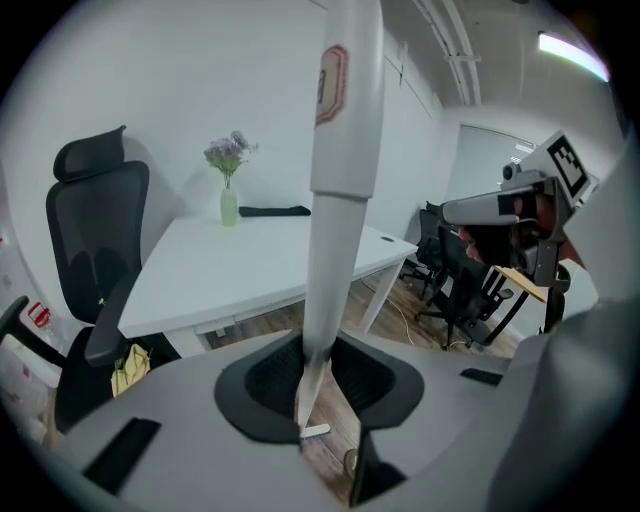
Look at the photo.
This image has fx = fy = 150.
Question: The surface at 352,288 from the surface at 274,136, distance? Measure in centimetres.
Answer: 147.4

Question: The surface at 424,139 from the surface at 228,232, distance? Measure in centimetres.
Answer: 208.3

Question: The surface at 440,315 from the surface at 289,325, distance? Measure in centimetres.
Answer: 134.5

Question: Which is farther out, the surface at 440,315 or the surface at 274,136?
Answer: surface at 440,315

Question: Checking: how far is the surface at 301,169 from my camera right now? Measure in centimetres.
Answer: 71.8

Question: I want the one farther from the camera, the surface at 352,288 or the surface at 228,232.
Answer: surface at 352,288

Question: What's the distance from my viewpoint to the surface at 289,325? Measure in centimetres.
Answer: 103.3

